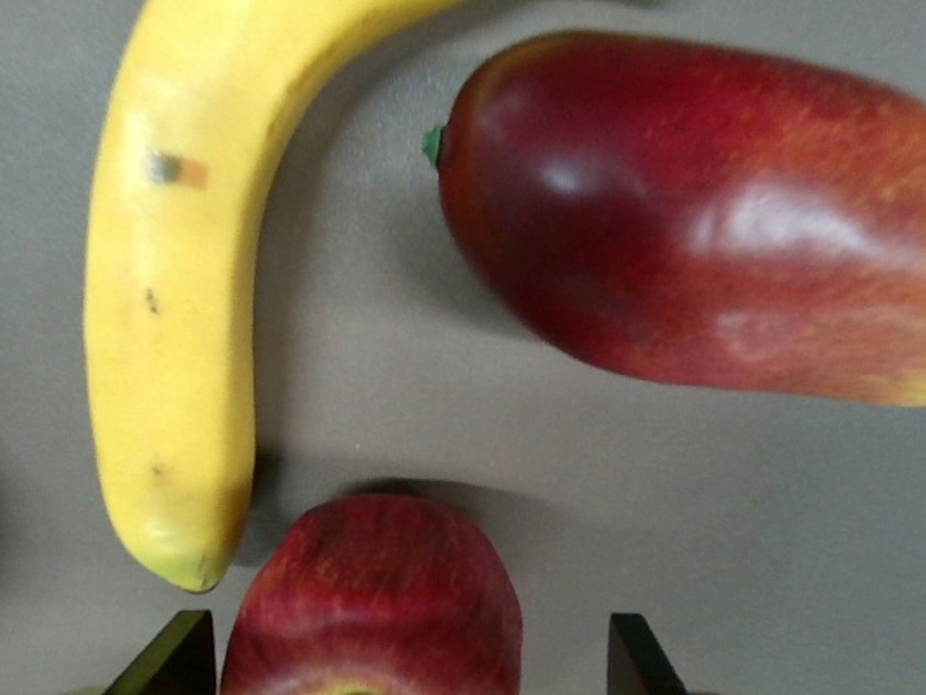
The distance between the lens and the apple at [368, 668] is 13 cm.
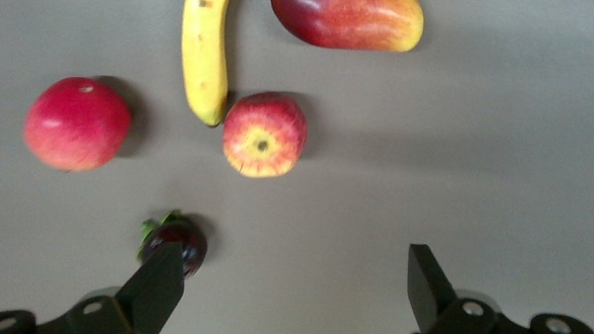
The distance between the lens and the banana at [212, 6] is 30 cm.
